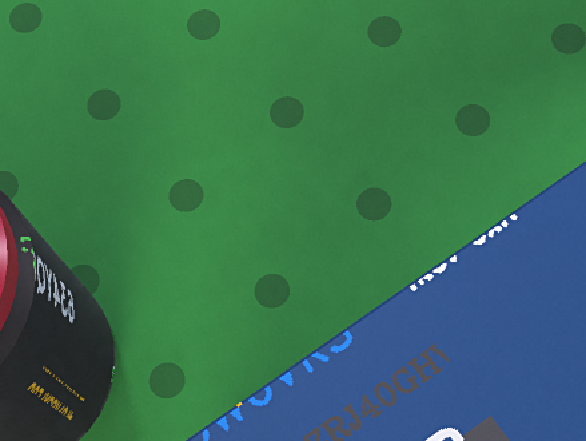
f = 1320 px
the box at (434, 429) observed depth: 30.0 centimeters.
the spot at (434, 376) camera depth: 30.4 centimeters.
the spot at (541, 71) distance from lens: 54.9 centimeters.
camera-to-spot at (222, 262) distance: 53.3 centimeters.
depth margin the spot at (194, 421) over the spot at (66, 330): 6.8 centimeters.
